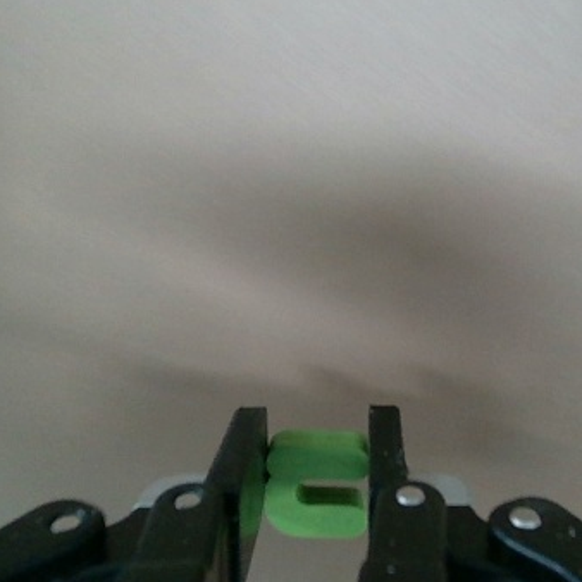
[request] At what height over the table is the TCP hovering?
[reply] Roughly 5 cm.
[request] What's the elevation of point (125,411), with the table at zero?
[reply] Roughly 0 cm.
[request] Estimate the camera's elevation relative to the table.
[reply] Roughly 20 cm.
